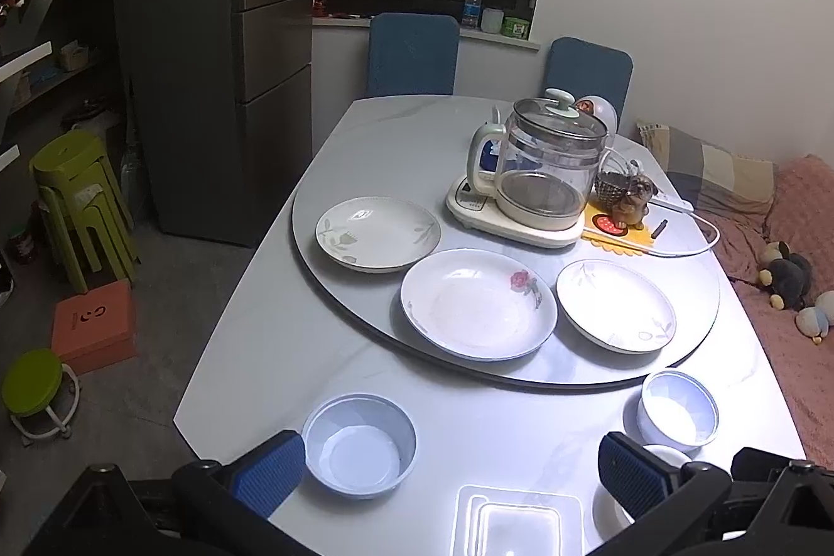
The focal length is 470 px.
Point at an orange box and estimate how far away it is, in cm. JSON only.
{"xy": [92, 325], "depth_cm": 134.1}
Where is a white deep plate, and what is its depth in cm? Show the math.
Location: (479, 305)
Opposite edges: (402, 284), (554, 326)
Size in pixels = √((554 - 402)² + (326 - 284)²) = 158 px
Actual size ≈ 20.5 cm
Distance from the camera = focal length × actual size / size in pixels = 470 × 20.5 / 158 = 61.0 cm
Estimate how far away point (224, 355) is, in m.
0.559
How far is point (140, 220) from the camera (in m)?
1.879
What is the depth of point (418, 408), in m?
0.549
